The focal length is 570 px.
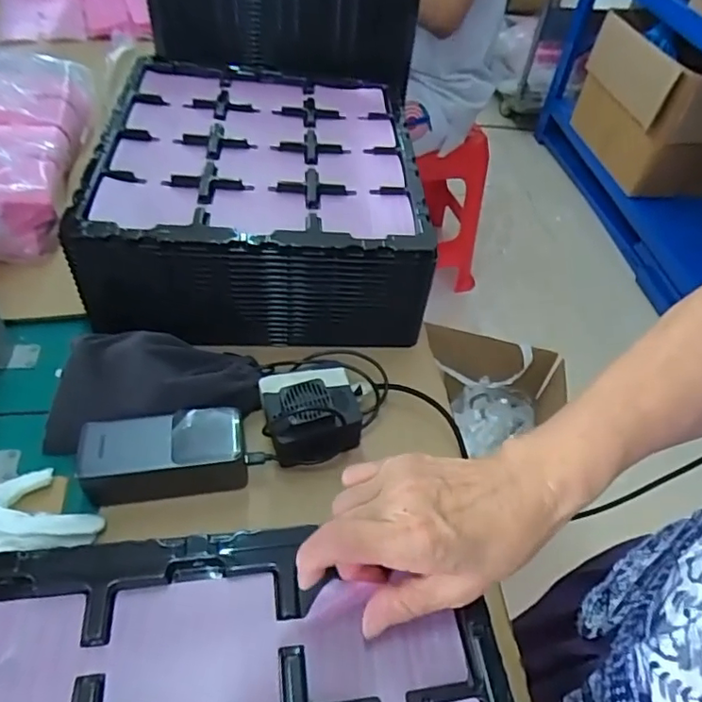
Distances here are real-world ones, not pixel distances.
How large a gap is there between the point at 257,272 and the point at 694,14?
1644 millimetres

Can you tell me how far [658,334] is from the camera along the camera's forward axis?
352 mm

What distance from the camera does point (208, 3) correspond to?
0.79 metres

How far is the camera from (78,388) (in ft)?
1.54

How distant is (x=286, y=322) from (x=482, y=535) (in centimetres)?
33.4

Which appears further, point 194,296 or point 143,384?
point 194,296

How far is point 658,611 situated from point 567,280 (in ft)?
5.54

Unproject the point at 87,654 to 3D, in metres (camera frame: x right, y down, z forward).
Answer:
(-0.142, 0.163, 0.304)

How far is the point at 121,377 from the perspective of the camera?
477 millimetres

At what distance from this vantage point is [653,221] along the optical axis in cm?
181.8

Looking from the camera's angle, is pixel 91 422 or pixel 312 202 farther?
pixel 312 202

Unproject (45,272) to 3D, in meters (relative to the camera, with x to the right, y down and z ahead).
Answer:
(-0.350, -0.090, 0.650)

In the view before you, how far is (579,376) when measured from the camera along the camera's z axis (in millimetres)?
1909

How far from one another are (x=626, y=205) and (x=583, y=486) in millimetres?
1841

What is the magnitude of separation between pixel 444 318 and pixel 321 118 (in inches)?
50.56

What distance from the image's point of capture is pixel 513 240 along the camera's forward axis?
1.97 metres

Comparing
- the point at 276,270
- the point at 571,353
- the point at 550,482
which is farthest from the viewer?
the point at 571,353

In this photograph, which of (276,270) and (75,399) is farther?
(276,270)

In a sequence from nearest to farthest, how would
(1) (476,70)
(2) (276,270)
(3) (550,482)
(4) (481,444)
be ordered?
(3) (550,482) < (2) (276,270) < (4) (481,444) < (1) (476,70)

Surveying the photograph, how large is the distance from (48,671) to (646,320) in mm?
1968

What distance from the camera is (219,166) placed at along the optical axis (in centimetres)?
58.6

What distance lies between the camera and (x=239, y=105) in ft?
2.24

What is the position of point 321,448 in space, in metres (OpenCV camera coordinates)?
(-0.026, 0.084, 0.490)
